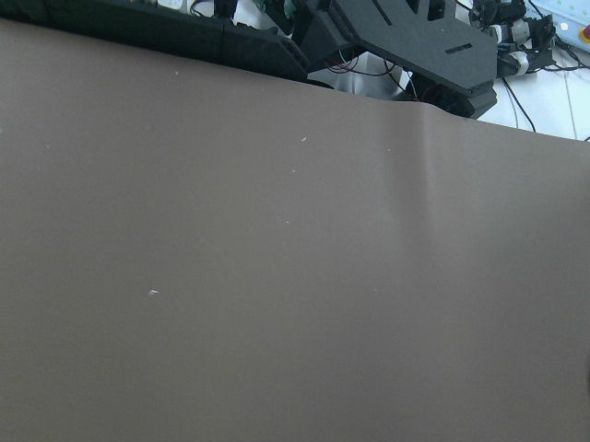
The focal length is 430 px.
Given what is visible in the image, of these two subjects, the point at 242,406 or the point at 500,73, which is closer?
the point at 242,406

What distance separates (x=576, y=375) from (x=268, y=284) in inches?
14.20

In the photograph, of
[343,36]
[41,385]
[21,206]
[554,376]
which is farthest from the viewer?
[343,36]

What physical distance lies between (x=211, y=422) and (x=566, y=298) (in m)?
0.42

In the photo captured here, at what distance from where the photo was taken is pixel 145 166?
0.47 m

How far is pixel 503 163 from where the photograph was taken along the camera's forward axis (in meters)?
0.55

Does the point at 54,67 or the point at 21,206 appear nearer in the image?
the point at 21,206

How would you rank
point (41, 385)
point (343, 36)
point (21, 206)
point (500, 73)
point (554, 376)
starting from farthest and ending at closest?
point (500, 73)
point (343, 36)
point (554, 376)
point (21, 206)
point (41, 385)

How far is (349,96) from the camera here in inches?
21.36

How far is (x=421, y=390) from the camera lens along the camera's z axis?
1.452ft

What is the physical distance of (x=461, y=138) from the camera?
553 mm

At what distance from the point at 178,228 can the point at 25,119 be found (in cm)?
20.5

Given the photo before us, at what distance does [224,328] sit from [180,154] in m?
0.20

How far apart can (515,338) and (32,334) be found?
500mm

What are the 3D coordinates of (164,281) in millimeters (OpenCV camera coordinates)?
(-132, 59, 434)

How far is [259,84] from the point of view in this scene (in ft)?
1.72

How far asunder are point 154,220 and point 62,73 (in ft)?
0.68

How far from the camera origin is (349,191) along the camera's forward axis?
0.50 m

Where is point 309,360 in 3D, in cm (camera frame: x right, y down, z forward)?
(1.4, 13.9, 43.3)

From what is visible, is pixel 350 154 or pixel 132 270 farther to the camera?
pixel 350 154

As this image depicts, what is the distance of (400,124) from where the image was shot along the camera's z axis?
543 mm

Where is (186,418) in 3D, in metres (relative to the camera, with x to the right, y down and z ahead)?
(-0.101, 0.183, 0.399)

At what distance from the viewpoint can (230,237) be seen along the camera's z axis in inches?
18.09
